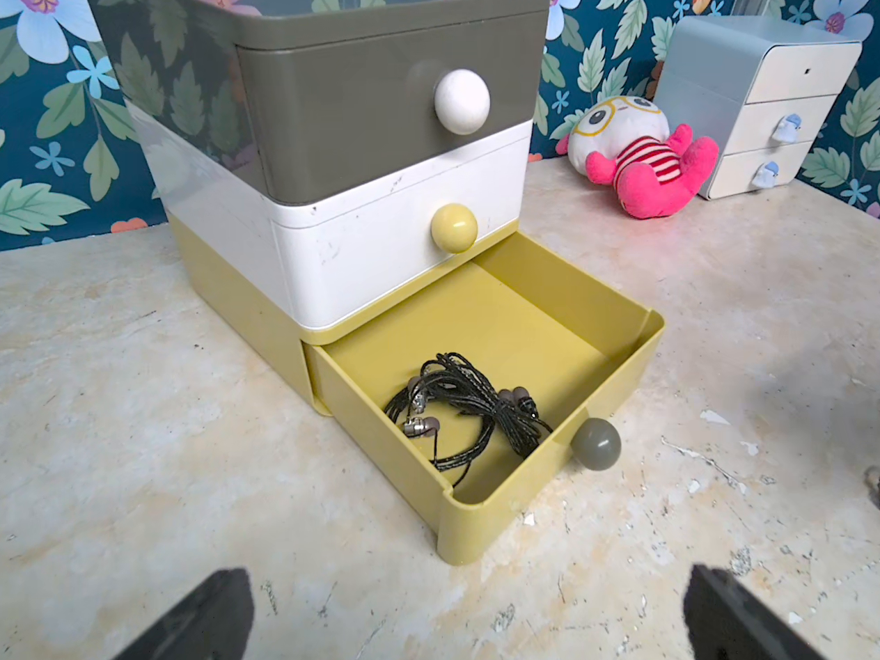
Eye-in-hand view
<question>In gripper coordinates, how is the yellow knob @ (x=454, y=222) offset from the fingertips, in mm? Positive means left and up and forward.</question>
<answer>13, 15, 212</answer>
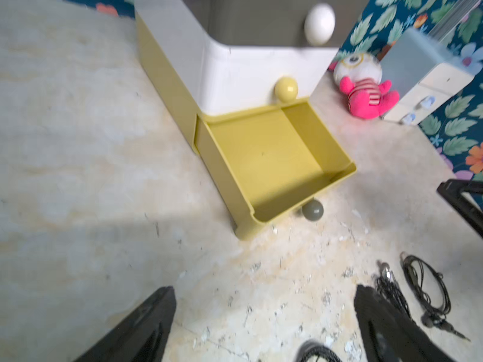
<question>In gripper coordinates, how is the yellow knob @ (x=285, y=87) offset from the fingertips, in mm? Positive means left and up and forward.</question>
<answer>-20, 73, 198</answer>
